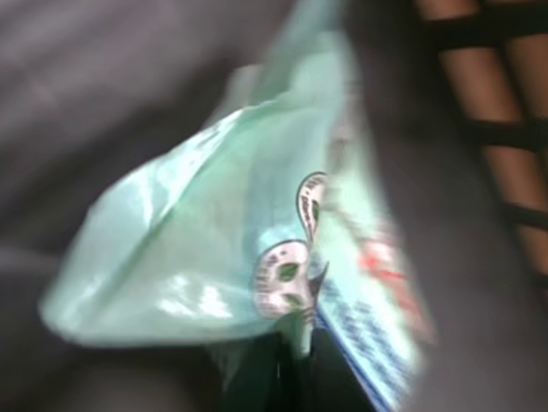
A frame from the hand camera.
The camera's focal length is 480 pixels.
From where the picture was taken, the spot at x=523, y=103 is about 13.3 centimeters away.
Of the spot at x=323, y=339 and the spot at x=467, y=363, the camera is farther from the spot at x=467, y=363.
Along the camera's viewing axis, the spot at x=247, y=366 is 7.7 centimeters out.
